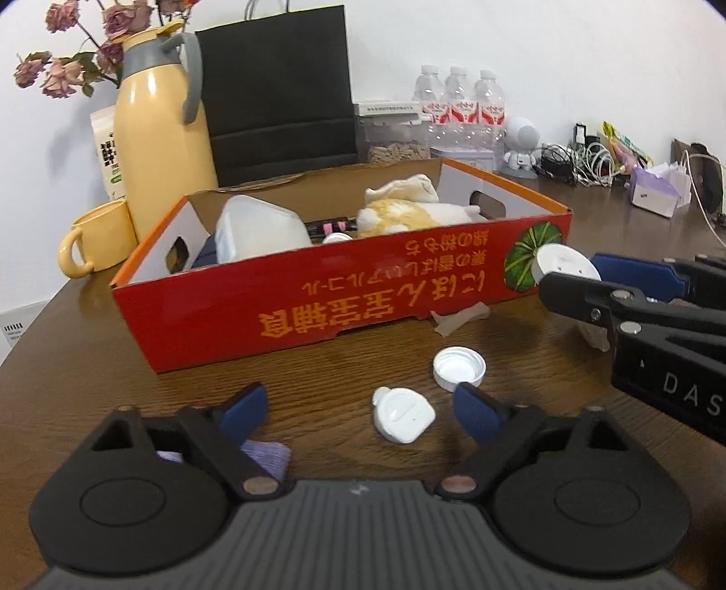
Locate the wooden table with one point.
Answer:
(68, 363)

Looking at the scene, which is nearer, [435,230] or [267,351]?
[435,230]

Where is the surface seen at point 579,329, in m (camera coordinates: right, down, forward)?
(0.159, 0.019, 0.209)

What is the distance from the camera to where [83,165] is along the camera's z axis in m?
0.515

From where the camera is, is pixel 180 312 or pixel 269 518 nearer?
pixel 269 518

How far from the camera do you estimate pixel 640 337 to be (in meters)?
0.074

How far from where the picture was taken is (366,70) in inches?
21.18

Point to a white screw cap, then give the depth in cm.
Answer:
[459, 366], 18.4 cm

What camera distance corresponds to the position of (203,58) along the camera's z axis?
1.309 feet

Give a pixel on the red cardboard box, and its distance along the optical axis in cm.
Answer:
(345,295), 20.4 cm

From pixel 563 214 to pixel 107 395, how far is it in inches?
14.13

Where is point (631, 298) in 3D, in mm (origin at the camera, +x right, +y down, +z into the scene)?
(100, -2, 95)

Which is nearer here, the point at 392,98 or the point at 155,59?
the point at 155,59

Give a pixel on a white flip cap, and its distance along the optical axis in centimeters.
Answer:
(403, 414), 15.6 centimeters

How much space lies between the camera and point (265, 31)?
39.4cm

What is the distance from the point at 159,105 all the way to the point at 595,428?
0.488 m

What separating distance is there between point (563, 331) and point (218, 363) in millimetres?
242

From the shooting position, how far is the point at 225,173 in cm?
50.5

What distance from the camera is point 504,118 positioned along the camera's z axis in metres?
0.568

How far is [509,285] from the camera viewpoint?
239mm

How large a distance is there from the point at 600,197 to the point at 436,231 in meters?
0.558
